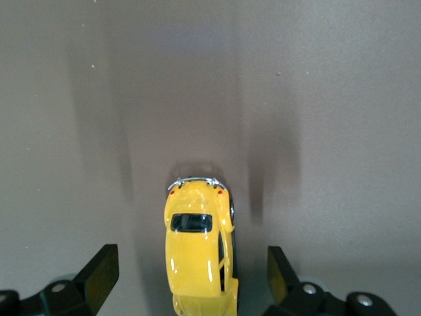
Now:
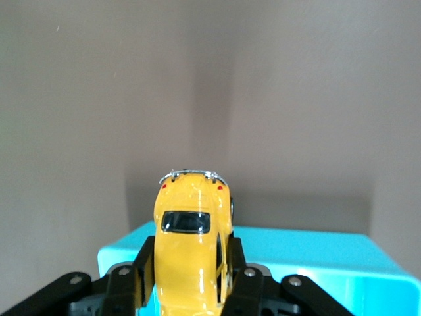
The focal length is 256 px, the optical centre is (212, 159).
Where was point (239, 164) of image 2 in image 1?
[368, 214]
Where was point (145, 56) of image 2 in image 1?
[147, 22]
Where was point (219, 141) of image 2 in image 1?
[321, 174]
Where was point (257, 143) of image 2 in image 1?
[407, 170]
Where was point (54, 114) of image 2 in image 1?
out of view
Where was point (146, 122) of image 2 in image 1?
[164, 151]
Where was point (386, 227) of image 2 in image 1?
out of view
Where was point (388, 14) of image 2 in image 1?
out of view
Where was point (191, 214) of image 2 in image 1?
moved
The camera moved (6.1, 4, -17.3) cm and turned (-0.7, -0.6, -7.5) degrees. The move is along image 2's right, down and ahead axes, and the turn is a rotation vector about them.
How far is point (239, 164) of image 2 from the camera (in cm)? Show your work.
Same point in image 1: (368, 214)
Lens distortion: small
Corrected for the turn = (368, 214) rotated by (0.7, 0.6, 7.5) degrees = (363, 231)
Disparity in x = 363 - 239 = 124 px
Pixels from centre = 363 - 212 = 151 px
Depth = (focal length · move right - pixels from centre · move ahead) / disparity = (256 · 6.1 - 151 · (-17.3)) / 124 = (1561.6 - (-2612.3)) / 124 = 4173.9 / 124 = 33.7 cm
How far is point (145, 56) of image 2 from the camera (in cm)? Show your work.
Same point in image 1: (147, 22)
Lens distortion: small
Corrected for the turn = (147, 22) rotated by (0.7, 0.6, 7.5) degrees = (168, 11)
Disparity in y = 11 - 56 = -45 px
Pixels from centre = 11 - 159 = -148 px
Depth = (focal length · move down - pixels from centre · move ahead) / disparity = (256 · 4 - (-148) · (-17.3)) / (-45) = (1024 - 2560.4) / (-45) = -1536.4 / (-45) = 34.1 cm
